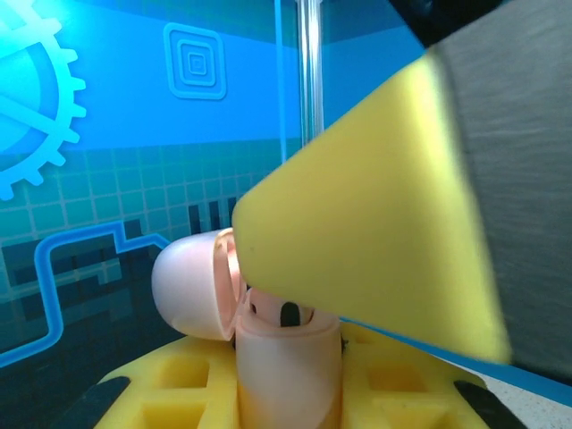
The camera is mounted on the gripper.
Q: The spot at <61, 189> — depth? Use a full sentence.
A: The spot at <61, 189> appears at a camera distance of 46.2 centimeters.
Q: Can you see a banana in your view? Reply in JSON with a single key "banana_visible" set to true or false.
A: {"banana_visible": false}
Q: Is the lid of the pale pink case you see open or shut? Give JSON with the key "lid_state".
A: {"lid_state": "open"}
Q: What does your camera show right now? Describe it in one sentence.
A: A pale pink case with its lid open sits between yellow parts, with a large yellow wedge-shaped piece close to the camera and a blue patterned wall with a gear design behind.
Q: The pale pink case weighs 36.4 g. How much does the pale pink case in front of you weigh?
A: 36.4 g
